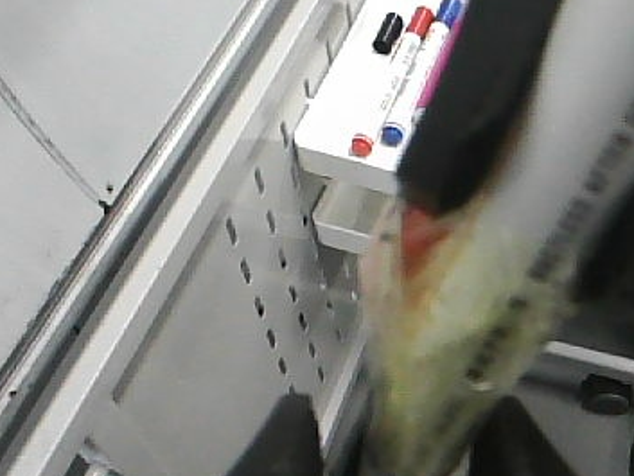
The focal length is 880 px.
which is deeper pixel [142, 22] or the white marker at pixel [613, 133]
pixel [142, 22]

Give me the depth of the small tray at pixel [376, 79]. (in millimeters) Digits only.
630

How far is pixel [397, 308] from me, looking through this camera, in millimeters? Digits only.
100

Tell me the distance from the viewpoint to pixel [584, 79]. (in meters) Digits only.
0.072

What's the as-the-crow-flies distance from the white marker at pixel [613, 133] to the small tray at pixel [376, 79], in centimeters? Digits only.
56.8

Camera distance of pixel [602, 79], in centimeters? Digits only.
7.1

